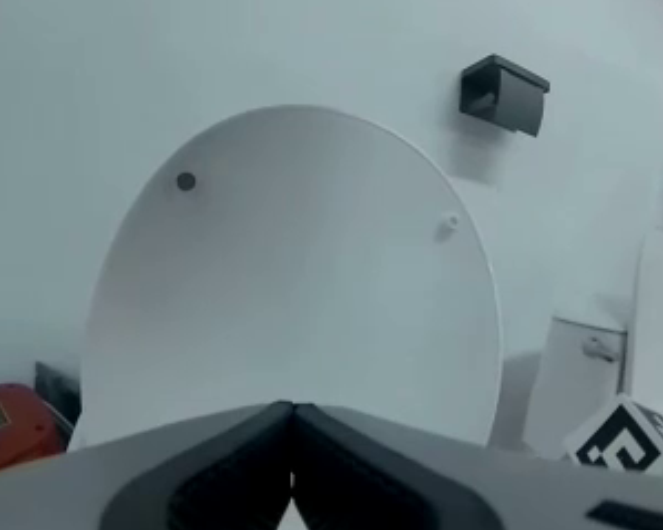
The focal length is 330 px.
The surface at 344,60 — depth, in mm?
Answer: about 589 millimetres
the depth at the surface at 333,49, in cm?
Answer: about 57.9 centimetres
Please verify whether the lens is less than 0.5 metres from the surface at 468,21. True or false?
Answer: false
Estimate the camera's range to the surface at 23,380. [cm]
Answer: about 48.3 centimetres
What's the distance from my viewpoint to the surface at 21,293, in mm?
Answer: about 466 millimetres
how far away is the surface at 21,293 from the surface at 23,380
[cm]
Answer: about 18.1 centimetres
